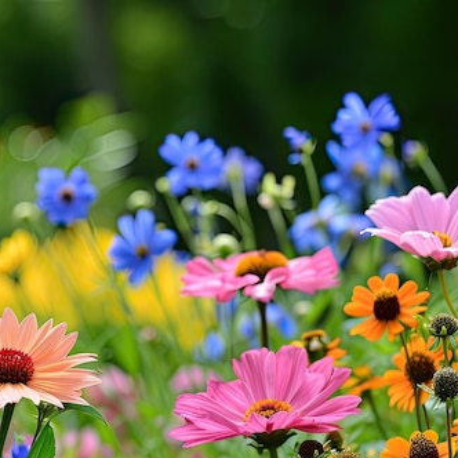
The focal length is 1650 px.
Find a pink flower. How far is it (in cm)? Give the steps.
Location: (266, 399)
Endpoints: (170, 432), (348, 375)
Apparent span = √((348 − 170)² + (432 − 375)²) = 187 px
Real span ≈ 7.9 cm
Distance = focal length × real span / apparent span = 1650 × 7.9 / 187 = 69.7 cm
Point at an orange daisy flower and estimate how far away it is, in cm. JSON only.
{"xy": [13, 363], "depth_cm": 65.1}
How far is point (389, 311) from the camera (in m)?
0.72
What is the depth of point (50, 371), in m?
0.66
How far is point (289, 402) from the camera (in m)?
0.70
